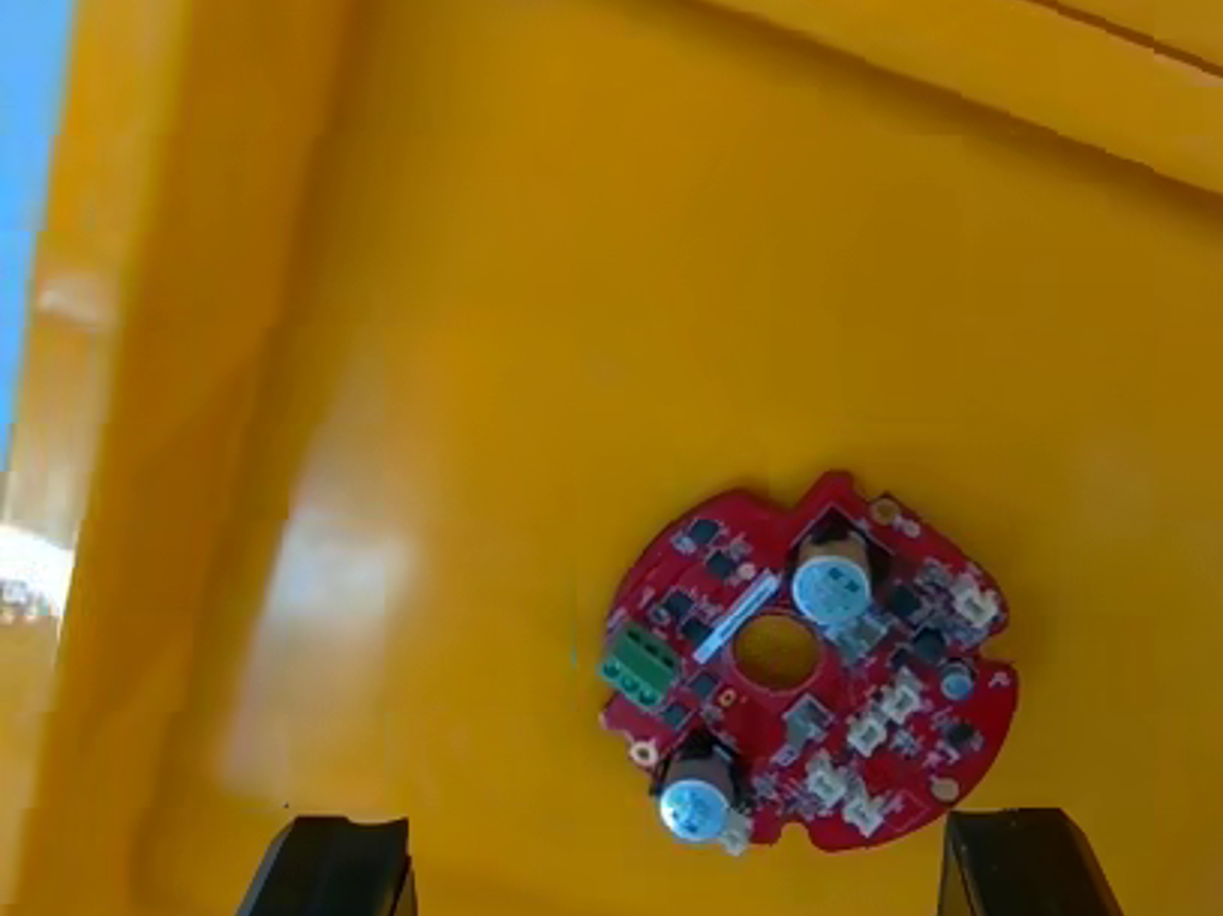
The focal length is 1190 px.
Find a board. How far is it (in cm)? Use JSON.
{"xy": [806, 668], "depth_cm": 26.9}
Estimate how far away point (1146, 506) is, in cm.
25.9
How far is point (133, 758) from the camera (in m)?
0.28
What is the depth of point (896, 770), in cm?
26.7
